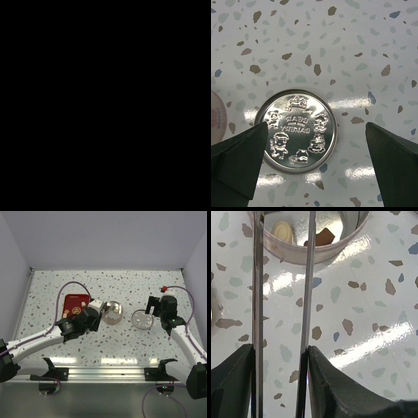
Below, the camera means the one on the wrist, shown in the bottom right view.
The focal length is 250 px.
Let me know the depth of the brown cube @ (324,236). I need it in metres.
0.278 m.

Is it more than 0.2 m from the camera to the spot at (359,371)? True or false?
True.

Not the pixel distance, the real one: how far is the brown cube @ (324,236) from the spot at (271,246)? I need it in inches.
2.4 in.

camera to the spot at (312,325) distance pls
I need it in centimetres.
30.1 cm.

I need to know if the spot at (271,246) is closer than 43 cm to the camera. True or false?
True.

